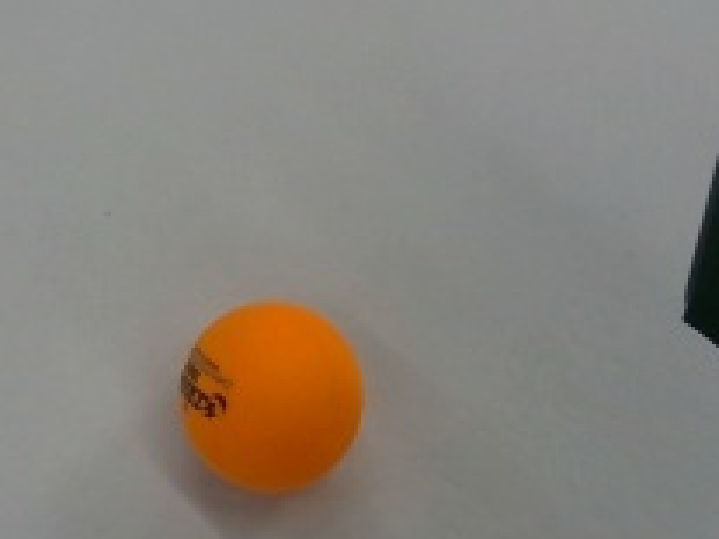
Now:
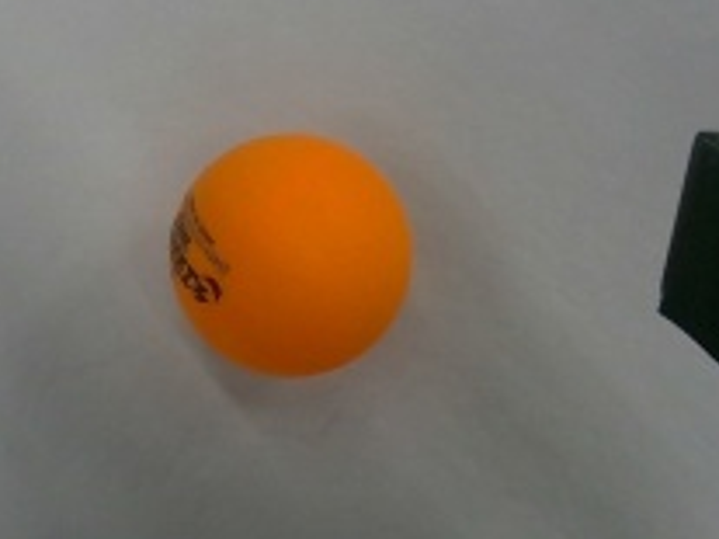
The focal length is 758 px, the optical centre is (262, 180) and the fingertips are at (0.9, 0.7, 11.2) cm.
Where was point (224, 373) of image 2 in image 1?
[221, 521]
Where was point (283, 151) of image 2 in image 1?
[269, 309]
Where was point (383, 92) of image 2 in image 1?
[331, 288]
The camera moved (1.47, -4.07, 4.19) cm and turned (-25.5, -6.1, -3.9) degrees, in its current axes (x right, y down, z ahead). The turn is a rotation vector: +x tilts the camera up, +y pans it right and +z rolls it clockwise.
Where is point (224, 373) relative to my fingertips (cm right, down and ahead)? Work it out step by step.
In image 1: (221, 521)
Lens distortion: small
Without the rotation = (221, 521) rotated by (25.5, 6.1, 3.9) degrees = (293, 162)
Shift in y = 162 − 373 = -211 px
Pixels from centre = 162 − 180 = -18 px
Depth = (focal length × move down − pixels from centre × move ahead) ÷ shift = (758 × (-4.07) − (-18) × 4.19) ÷ (-211) = (-3085.06 − (-75.42)) ÷ (-211) = -3009.64 ÷ (-211) = 14.3 cm
Right of the camera = (x − centre x) × depth ÷ focal length = (224 − 262) × 14.3 ÷ 758 = -0.7 cm
Down from the camera = (y − centre y) × depth ÷ focal length = (373 − 180) × 14.3 ÷ 758 = 3.6 cm
From the fingertips = (right, down, depth) − fingertips = (-0.7, 3.6, 14.3) − (0.9, 0.7, 11.2) = (-1.6, 2.9, 3.1) cm
If I closed now, would that point be between the fingertips? no
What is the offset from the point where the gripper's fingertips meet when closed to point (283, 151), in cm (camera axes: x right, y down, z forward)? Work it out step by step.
In image 1: (269, 309)
Lens distortion: small
Without the rotation = (269, 309) rotated by (25.5, 6.1, 3.9) degrees = (355, -32)
Shift in y = -32 − 151 = -183 px
Pixels from centre = -32 − 180 = -212 px
Depth = (focal length × move down − pixels from centre × move ahead) ÷ shift = (758 × (-4.07) − (-212) × 4.19) ÷ (-183) = (-3085.06 − (-888.28)) ÷ (-183) = -2196.78 ÷ (-183) = 12.0 cm
Right of the camera = (x − centre x) × depth ÷ focal length = (283 − 262) × 12.0 ÷ 758 = 0.3 cm
Down from the camera = (y − centre y) × depth ÷ focal length = (151 − 180) × 12.0 ÷ 758 = -0.5 cm
From the fingertips = (right, down, depth) − fingertips = (0.3, -0.5, 12.0) − (0.9, 0.7, 11.2) = (-0.6, -1.2, 0.8) cm
If I closed now, would that point be between the fingertips? maybe
